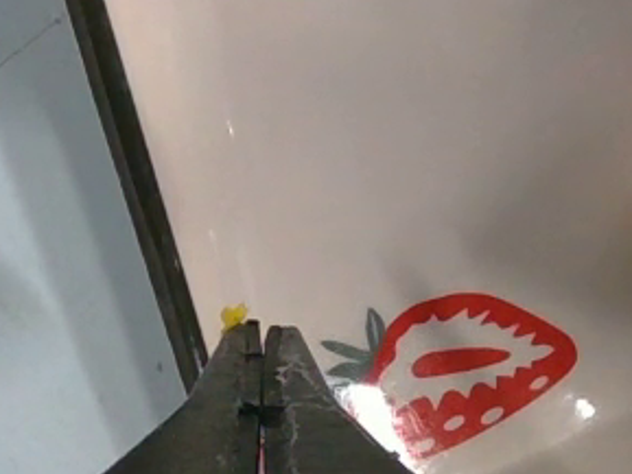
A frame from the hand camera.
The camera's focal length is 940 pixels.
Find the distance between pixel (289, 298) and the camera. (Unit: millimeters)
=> 192 millimeters or so.
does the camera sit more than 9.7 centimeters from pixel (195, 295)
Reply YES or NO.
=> YES.
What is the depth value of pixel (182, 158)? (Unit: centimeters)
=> About 16.7 centimeters.
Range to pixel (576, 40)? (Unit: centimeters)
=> Estimated at 18.9 centimeters.
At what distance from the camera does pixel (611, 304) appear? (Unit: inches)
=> Pixel (611, 304) sits about 9.0 inches away.
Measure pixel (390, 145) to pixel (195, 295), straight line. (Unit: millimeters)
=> The distance is about 48 millimeters.
